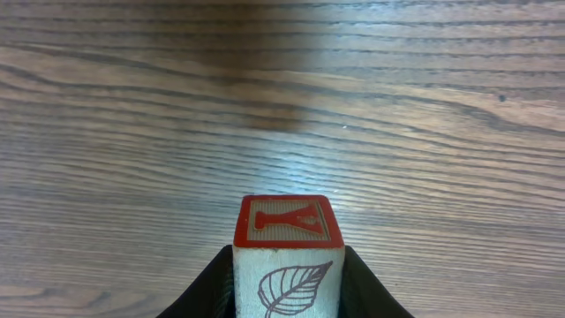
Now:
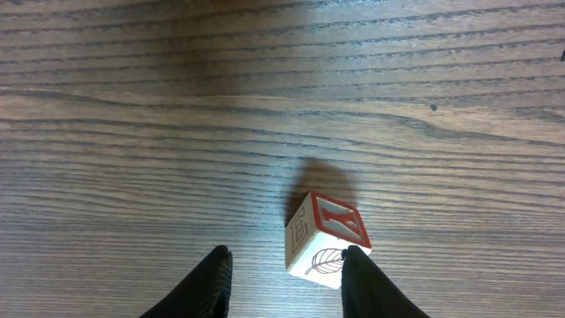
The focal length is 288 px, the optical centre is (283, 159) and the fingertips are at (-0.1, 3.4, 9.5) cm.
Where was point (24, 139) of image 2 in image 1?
[72, 104]
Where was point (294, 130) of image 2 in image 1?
[357, 112]
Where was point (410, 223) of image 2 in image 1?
[453, 214]
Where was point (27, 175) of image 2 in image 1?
[71, 143]
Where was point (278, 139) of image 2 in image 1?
[339, 120]
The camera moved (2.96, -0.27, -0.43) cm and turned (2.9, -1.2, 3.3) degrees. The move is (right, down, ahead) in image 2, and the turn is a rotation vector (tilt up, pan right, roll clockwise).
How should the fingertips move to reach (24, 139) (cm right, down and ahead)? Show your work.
Match in image 1: (72, 104)
Lens distortion: small
With the camera's turn undone = (72, 104) rotated by (-2.9, 1.2, -3.3) degrees = (80, 131)
Disparity in x = 80 - 24 = 56 px
Pixels from centre = 80 - 283 = -203 px
Depth = (focal length * move right - pixels from centre * move ahead) / disparity = (288 * 2.96 - (-203) * (-0.43)) / 56 = (852.48 - 87.29) / 56 = 765.19 / 56 = 13.7 cm
Right of the camera ≈ -12.5 cm
Down from the camera ≈ -1.0 cm
From the fingertips = (right, down, depth) - fingertips = (-12.5, -1.0, 13.7) - (-0.1, 3.4, 9.5) = (-12.4, -4.4, 4.2) cm
Between the fingers? no
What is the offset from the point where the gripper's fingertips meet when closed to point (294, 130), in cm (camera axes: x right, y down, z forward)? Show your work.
Match in image 1: (357, 112)
Lens distortion: small
With the camera's turn undone = (357, 112) rotated by (-2.9, 1.2, -3.3) degrees = (360, 122)
Disparity in x = 360 - 294 = 66 px
Pixels from centre = 360 - 283 = 77 px
Depth = (focal length * move right - pixels from centre * move ahead) / disparity = (288 * 2.96 - 77 * (-0.43)) / 66 = (852.48 - (-33.11)) / 66 = 885.59 / 66 = 13.4 cm
Right of the camera = (x - centre x) * depth / focal length = (294 - 283) * 13.4 / 288 = 0.5 cm
Down from the camera = (y - centre y) * depth / focal length = (130 - 159) * 13.4 / 288 = -1.3 cm
From the fingertips = (right, down, depth) - fingertips = (0.5, -1.3, 13.4) - (-0.1, 3.4, 9.5) = (0.6, -4.7, 3.9) cm
Between the fingers? no
